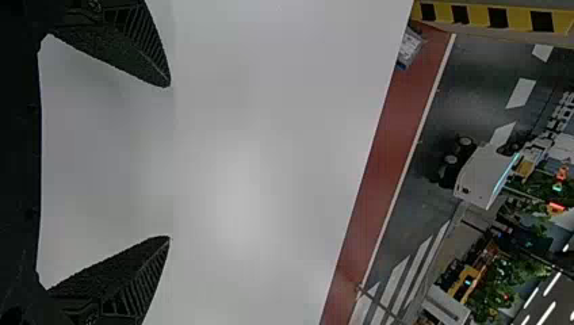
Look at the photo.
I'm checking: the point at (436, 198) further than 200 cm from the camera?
Yes.
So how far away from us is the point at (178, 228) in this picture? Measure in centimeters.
Approximately 25.6 cm.
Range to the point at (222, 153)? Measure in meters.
0.257 m or so.
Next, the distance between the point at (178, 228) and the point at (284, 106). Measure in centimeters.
14.9 cm
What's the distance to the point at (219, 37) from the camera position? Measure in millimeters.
Somewhere near 212 mm.
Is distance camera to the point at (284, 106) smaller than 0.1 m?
No.
